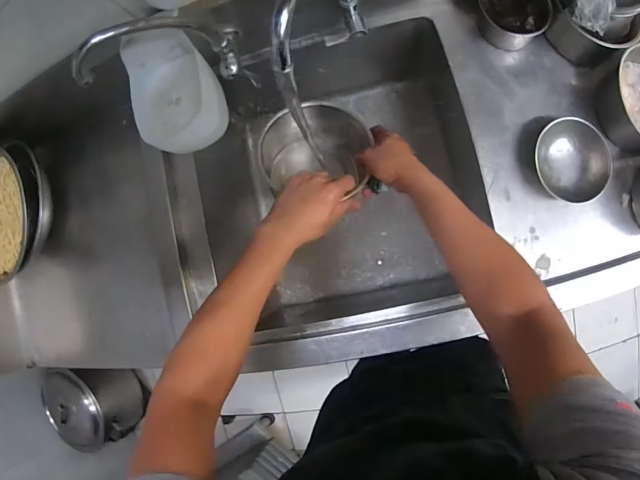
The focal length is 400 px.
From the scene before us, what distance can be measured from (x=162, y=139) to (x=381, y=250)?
541mm

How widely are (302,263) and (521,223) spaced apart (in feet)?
1.78

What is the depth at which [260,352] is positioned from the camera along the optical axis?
0.64 m

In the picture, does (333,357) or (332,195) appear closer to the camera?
(332,195)

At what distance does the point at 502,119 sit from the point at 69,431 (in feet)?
5.39

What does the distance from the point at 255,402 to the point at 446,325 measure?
1.20 metres

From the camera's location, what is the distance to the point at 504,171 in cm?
58.2

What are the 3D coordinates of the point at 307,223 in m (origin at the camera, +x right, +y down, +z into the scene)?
(-0.016, -0.021, 0.504)

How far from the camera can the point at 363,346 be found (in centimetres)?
61.0

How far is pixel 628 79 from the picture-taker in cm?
46.6

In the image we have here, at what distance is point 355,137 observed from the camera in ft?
2.04

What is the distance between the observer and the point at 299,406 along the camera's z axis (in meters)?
1.45

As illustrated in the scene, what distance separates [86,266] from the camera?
81.4 cm

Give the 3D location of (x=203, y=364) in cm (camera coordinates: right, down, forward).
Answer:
(-11.8, 12.8, 38.3)

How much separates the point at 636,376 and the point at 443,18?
55.56 inches

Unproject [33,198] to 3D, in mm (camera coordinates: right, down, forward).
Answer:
(-621, -83, 704)

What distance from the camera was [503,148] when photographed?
0.58 m

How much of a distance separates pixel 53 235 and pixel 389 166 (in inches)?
31.98

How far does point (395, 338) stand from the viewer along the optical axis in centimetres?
60.0
